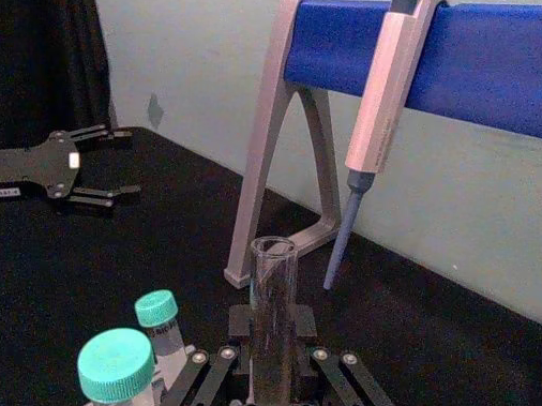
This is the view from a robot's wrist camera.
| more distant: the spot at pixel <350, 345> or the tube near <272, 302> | The spot at pixel <350, 345> |
